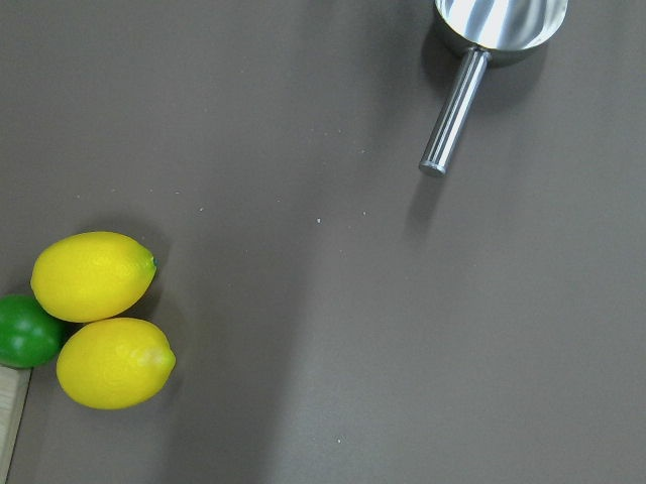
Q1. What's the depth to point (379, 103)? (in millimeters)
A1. Somewhere near 374 mm.

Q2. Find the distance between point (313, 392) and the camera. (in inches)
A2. Point (313, 392) sits about 14.5 in away.

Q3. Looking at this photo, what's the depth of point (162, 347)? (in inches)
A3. Roughly 13.4 in from the viewpoint.

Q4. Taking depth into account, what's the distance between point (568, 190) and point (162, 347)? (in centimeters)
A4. That's roughly 32.9 cm.

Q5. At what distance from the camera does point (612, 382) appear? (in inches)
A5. Approximately 13.9 in.

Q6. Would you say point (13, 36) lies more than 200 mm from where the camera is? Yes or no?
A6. Yes

